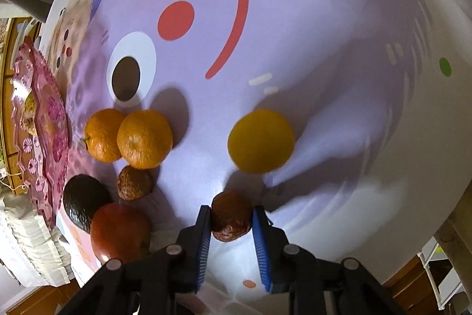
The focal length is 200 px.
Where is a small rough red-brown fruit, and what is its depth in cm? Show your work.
Pixel: (230, 222)
Opposite edges: (231, 191), (231, 241)
Size in pixels = 241 - 191 = 50 px
Physical size: about 3.1 cm
Depth = focal length * physical size / size in pixels = 200 * 3.1 / 50 = 12.4 cm
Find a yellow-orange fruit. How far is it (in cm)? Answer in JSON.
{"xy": [259, 141], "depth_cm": 9.4}
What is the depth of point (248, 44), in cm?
10.5
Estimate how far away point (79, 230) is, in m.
0.290
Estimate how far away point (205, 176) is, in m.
0.141
